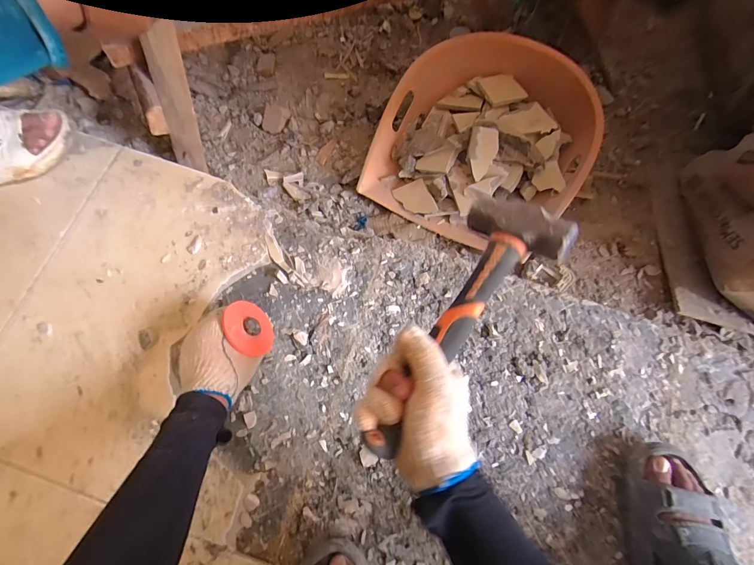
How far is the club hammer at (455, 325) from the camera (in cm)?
33.1
